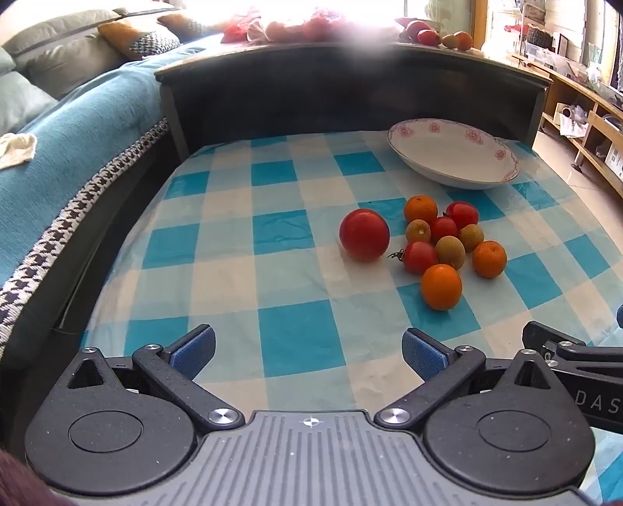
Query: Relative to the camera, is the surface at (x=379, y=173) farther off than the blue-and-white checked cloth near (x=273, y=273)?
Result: yes
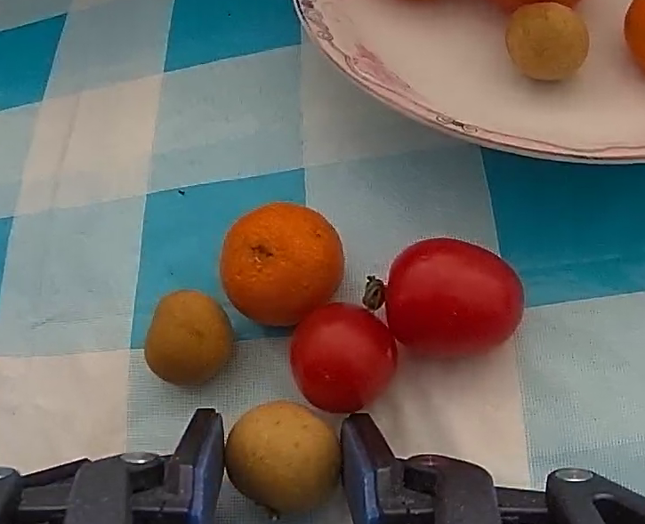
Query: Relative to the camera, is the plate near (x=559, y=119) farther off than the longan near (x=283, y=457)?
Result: yes
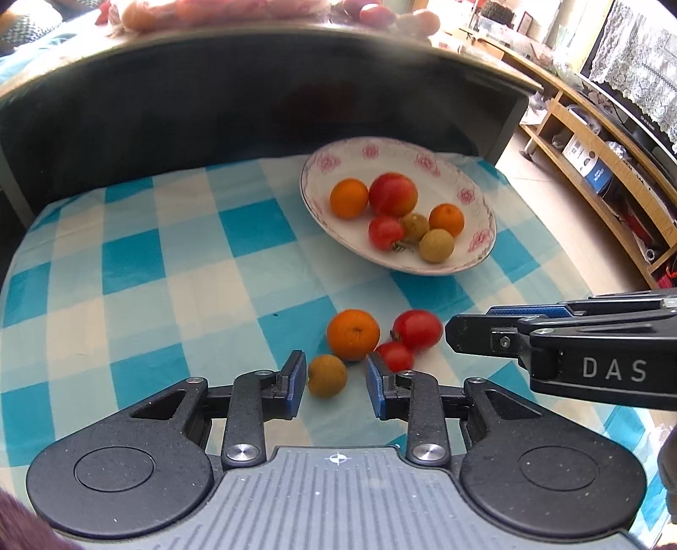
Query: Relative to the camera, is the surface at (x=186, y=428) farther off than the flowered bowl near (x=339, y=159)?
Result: no
